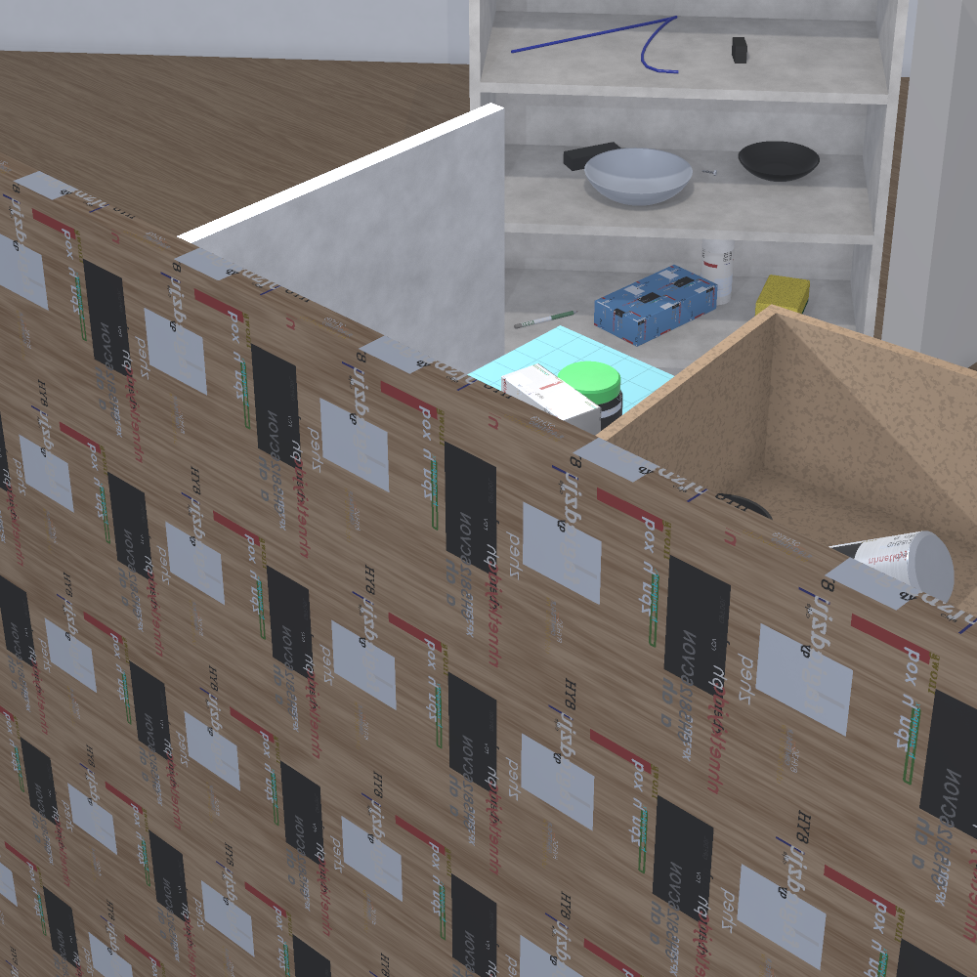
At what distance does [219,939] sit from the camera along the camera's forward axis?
5.210ft

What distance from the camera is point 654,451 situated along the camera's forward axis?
6.268 feet

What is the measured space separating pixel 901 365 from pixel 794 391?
0.121 meters

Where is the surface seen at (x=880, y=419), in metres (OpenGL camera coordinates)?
(0.355, 0.062, -1.999)

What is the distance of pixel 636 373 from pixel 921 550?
1.738ft

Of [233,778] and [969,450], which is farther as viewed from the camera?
[969,450]

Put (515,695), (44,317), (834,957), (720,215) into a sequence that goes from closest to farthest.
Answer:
1. (834,957)
2. (515,695)
3. (44,317)
4. (720,215)

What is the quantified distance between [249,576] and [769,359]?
2.662ft

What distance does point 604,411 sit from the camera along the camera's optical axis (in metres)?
1.963

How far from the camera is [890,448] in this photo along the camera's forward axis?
6.585 feet

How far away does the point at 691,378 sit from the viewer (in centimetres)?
192.2

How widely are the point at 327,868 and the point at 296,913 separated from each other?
0.073 metres

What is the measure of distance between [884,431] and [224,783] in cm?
78.5

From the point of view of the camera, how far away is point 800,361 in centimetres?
202.5

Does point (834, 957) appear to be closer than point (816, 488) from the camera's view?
Yes

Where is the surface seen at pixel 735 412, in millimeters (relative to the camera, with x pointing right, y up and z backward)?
(226, 69, -2017)

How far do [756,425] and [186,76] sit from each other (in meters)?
3.476

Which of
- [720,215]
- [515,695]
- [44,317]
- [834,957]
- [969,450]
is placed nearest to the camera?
[834,957]

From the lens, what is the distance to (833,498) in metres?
2.062

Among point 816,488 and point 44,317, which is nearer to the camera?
point 44,317

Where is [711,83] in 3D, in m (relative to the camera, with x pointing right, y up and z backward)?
(0.341, 0.619, -3.374)

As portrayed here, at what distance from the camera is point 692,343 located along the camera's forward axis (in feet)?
12.013

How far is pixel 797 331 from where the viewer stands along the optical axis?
201.2cm
